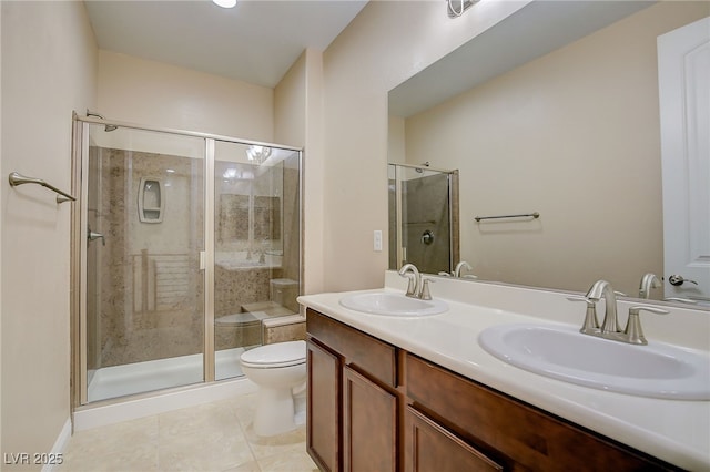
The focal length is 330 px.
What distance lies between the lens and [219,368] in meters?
2.48

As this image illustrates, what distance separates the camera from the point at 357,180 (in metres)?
2.21

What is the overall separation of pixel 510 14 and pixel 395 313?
1229 mm

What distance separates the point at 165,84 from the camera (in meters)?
2.87

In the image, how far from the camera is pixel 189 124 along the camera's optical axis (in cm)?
296

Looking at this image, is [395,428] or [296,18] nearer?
[395,428]

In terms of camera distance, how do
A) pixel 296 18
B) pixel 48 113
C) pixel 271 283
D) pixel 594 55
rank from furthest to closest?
1. pixel 271 283
2. pixel 296 18
3. pixel 48 113
4. pixel 594 55

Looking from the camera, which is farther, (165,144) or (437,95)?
(165,144)

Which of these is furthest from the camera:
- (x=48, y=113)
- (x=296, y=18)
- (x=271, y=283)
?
(x=271, y=283)

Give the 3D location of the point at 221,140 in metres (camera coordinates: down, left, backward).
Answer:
(-0.74, 1.03, -2.54)

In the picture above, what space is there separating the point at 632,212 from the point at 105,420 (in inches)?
110

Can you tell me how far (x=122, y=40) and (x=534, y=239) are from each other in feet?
10.2

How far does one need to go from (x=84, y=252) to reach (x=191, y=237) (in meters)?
0.65

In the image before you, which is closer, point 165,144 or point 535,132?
point 535,132

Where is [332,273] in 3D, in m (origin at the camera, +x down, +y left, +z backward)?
(0.28, 0.17, -2.52)

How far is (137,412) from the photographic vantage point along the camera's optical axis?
2.08 m

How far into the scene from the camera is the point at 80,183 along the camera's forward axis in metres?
2.01

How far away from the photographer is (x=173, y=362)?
256 cm

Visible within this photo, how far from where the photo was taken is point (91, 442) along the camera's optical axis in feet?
5.91

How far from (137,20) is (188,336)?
2.29m

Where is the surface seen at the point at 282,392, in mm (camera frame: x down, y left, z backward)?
(921, 427, -1937)

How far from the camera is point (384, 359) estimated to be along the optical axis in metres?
1.03

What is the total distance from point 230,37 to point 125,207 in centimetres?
148
